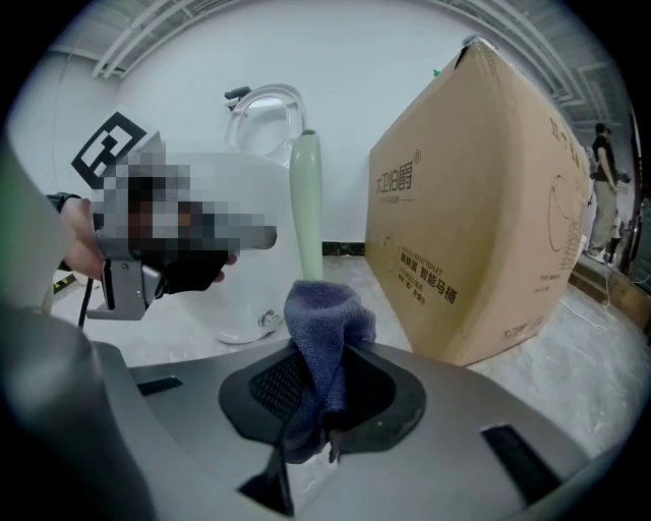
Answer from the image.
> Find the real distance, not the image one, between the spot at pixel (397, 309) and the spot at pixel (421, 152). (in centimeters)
44.7
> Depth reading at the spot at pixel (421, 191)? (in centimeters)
30.7
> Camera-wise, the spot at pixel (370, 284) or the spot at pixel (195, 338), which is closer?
spot at pixel (195, 338)
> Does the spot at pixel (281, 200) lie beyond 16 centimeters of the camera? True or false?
true
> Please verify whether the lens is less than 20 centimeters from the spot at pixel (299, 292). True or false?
true
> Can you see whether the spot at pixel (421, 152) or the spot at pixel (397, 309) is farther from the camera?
spot at pixel (397, 309)
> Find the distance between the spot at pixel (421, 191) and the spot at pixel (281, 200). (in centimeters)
32.4
